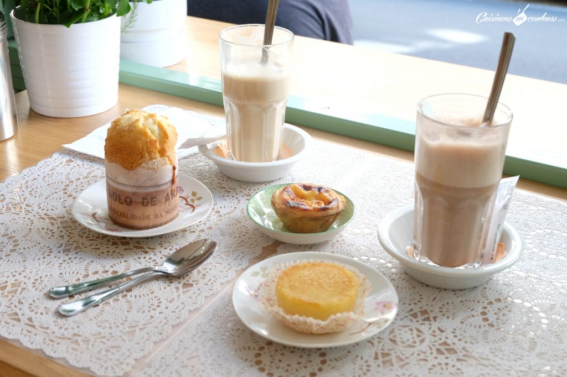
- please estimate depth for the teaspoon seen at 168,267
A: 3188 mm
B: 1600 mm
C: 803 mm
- C
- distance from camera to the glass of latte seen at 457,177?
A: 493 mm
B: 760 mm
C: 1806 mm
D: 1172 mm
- B
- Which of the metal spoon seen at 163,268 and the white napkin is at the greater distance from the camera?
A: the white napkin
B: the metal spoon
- A
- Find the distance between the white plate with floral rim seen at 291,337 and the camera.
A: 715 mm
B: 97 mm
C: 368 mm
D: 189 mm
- A
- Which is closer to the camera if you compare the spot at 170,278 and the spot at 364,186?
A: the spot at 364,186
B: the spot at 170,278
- B
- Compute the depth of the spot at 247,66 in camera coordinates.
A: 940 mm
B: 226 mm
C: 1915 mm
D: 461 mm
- A
